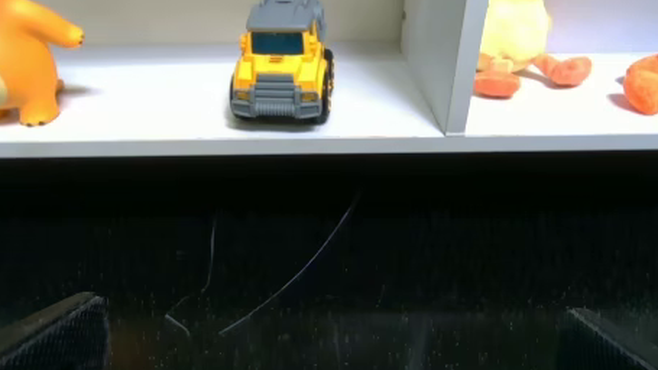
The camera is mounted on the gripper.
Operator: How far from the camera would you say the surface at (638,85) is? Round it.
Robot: That's 32cm.
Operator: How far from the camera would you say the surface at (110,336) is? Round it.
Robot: That's 28cm.
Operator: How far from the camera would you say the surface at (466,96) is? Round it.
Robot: That's 29cm.
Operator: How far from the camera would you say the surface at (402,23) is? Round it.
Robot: That's 45cm.
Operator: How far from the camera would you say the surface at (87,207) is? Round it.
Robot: That's 39cm.
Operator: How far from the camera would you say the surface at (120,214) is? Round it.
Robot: That's 38cm.
